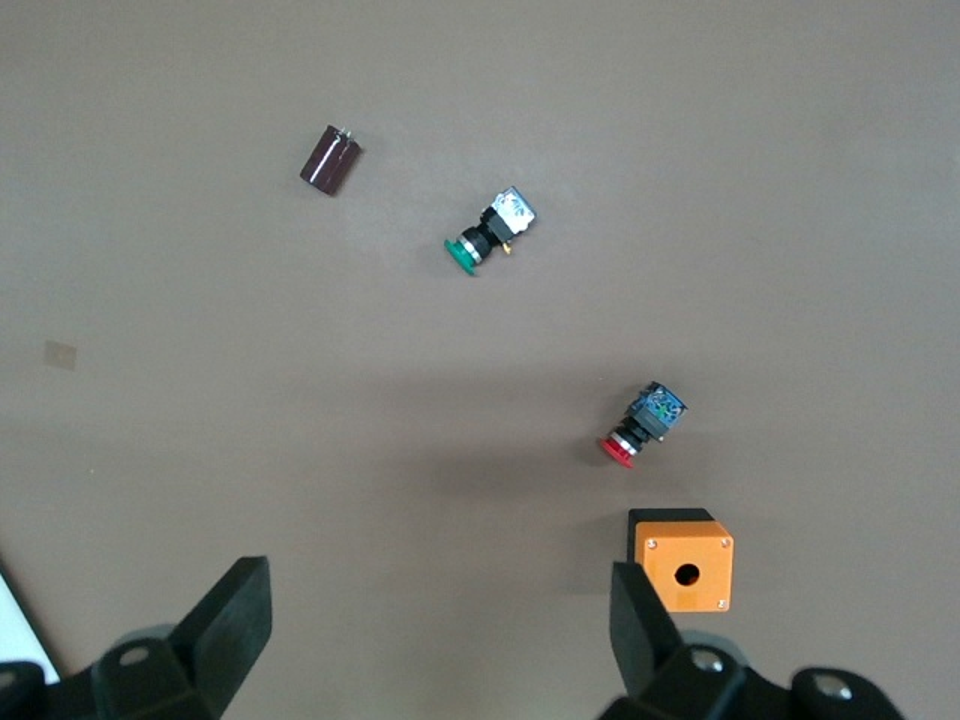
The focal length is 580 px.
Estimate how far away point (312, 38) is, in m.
0.498
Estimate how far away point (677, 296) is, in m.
0.527
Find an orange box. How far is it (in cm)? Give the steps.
Location: (681, 546)
Edges: (630, 560), (732, 560)
Apparent span = 732 - 630 = 102 px
Real span ≈ 8.6 cm
Distance = focal length * real span / apparent span = 580 * 8.6 / 102 = 48.9 cm
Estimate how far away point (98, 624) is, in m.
0.589
